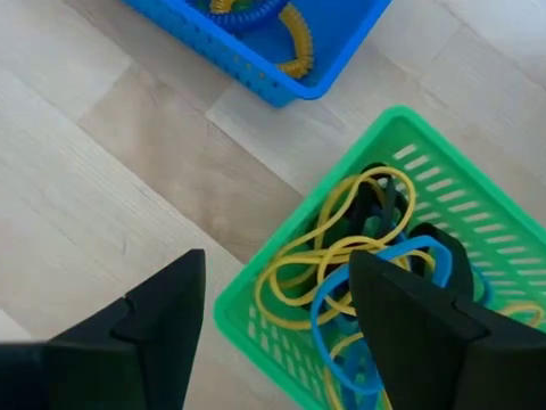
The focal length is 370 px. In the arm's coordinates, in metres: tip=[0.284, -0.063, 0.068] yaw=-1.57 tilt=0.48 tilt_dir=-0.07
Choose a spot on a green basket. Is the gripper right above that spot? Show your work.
Green basket: at (534, 271)
Spot straight below the gripper: (273, 263)
Offset right in the image ~ 0.117 m
Offset up in the image ~ -0.004 m
Image right, in the arm's axes = (cos(yaw), sin(yaw)) = (cos(-1.57), sin(-1.57)) = (0.001, -1.000)
Image up, in the arm's axes = (-sin(yaw), cos(yaw)) = (1.000, 0.001)
Move = offset right * image right + offset up * image up = 0.117 * (0.001, -1.000) + (-0.004) * (1.000, 0.001) = (-0.004, -0.117) m
Target = tip + move = (0.284, -0.063) + (-0.004, -0.117) = (0.280, -0.180) m
Length of the move = sqrt((-0.004)**2 + (-0.117)**2) = 0.117 m
Lined up (within 0.02 m)? 0.117 >= 0.02, so no
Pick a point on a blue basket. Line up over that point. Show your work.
Blue basket: at (247, 52)
Spot straight below the gripper: (273, 263)
Offset right in the image ~ -0.010 m
Offset up in the image ~ 0.082 m
Image right, in the arm's axes = (cos(yaw), sin(yaw)) = (cos(-1.57), sin(-1.57)) = (0.001, -1.000)
Image up, in the arm's axes = (-sin(yaw), cos(yaw)) = (1.000, 0.001)
Move = offset right * image right + offset up * image up = -0.010 * (0.001, -1.000) + 0.082 * (1.000, 0.001) = (0.082, 0.010) m
Target = tip + move = (0.284, -0.063) + (0.082, 0.010) = (0.366, -0.053) m
Length of the move = sqrt(0.082**2 + 0.010**2) = 0.083 m
Lined up before moving (within 0.02 m)? 0.083 >= 0.02, so no
